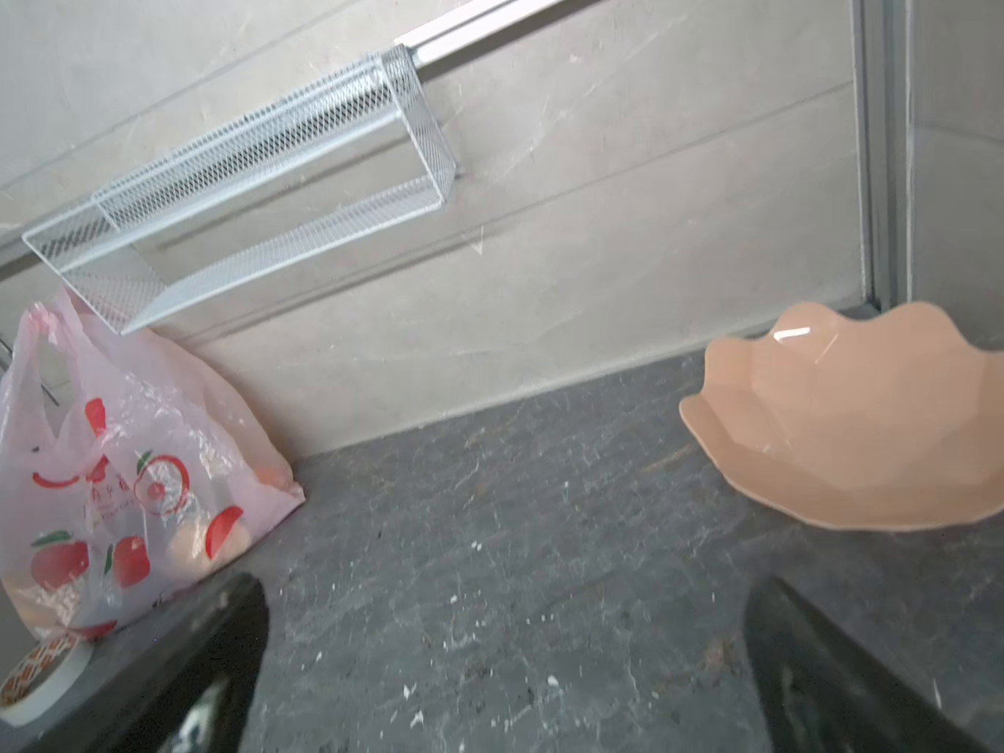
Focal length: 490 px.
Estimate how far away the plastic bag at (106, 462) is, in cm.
57.8
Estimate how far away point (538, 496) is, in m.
0.520
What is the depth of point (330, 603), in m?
0.507
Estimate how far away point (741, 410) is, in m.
0.477
